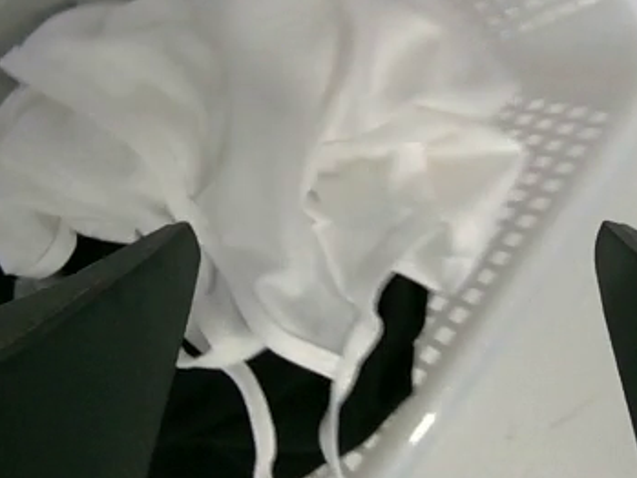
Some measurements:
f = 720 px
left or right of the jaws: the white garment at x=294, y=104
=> left
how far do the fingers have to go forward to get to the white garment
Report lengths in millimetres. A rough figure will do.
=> 71
